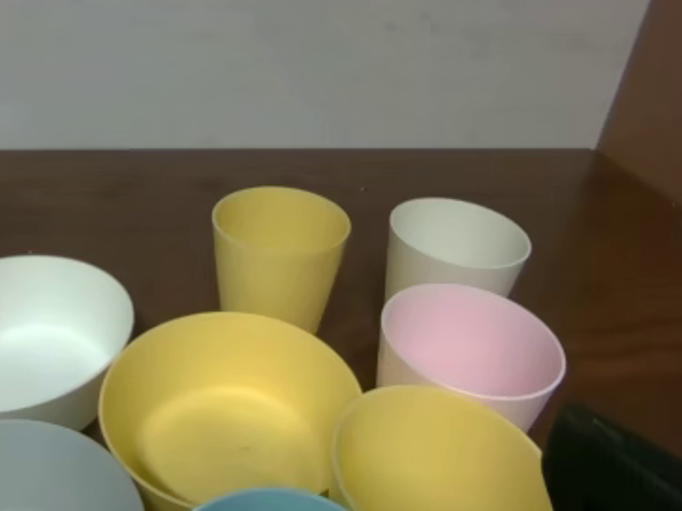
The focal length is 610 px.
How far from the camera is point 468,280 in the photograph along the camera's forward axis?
32.7 cm

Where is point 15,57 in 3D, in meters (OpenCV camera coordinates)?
(-0.296, -0.181, 0.509)

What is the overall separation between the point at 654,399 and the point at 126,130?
48.2 centimetres

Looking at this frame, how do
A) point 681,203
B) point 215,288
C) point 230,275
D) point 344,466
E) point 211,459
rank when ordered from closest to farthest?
point 344,466 < point 211,459 < point 230,275 < point 215,288 < point 681,203

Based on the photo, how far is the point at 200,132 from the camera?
1.977ft

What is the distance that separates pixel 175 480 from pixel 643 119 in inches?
24.55

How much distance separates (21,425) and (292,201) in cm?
19.7

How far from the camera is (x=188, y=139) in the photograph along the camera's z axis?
0.604m

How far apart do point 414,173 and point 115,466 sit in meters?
0.464

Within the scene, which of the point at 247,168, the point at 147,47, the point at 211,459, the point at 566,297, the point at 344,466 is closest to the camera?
the point at 344,466

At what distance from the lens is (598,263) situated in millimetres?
531

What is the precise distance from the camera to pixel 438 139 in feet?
2.274

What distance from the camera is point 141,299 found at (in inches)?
15.48

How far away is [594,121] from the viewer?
2.433ft

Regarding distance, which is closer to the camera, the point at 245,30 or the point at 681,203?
the point at 245,30

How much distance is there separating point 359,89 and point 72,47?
0.287 metres

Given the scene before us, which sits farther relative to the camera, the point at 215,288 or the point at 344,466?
the point at 215,288

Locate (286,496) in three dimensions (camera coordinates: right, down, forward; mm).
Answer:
(-18, 75, 194)

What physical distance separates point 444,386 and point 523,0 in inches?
20.34

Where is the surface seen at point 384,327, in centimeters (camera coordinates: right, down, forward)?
(1.8, 3.1, 27.3)

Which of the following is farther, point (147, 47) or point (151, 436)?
point (147, 47)

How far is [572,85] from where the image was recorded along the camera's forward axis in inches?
27.85

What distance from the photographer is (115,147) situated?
58.3 cm
